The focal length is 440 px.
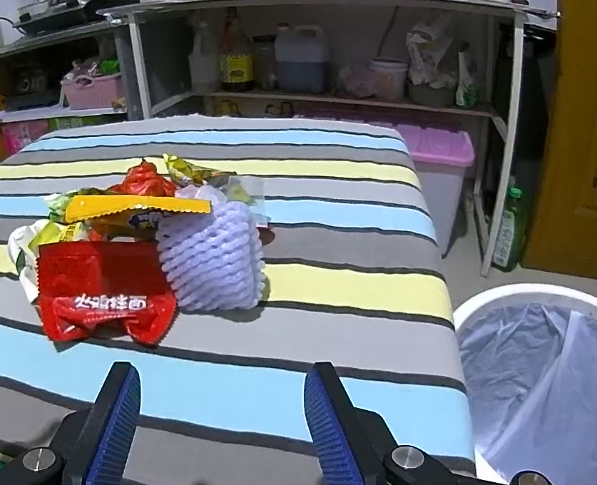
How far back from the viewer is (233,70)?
4.439 feet

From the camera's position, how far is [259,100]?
144.6cm

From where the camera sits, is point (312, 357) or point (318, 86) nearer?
point (312, 357)

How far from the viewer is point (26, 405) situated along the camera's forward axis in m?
0.198

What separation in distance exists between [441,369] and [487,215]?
123.5 centimetres

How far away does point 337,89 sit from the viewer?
1.327 m

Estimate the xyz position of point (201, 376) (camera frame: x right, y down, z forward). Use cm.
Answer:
(-5.2, 7.4, 22.8)

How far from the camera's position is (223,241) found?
240 mm

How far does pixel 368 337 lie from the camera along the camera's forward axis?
0.257 meters

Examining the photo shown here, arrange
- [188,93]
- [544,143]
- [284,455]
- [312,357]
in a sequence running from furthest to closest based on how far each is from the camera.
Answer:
[188,93]
[544,143]
[312,357]
[284,455]

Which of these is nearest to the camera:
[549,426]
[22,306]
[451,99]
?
[22,306]

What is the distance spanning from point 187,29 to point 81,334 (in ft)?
4.597

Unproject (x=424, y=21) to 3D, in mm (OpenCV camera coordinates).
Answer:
(370, -604, 1070)

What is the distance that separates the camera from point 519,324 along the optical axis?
0.374 metres

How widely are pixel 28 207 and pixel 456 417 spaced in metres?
0.455

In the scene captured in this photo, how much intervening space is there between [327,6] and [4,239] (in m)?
1.277

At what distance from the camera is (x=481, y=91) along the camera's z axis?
1.246 metres

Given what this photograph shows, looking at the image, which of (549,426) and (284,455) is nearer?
(284,455)

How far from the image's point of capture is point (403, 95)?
1.282 metres

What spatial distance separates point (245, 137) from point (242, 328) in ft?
1.194

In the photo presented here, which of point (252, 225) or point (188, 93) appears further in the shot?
point (188, 93)

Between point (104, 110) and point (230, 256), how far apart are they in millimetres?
1154

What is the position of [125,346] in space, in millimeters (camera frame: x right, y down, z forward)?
(-104, 63, 246)
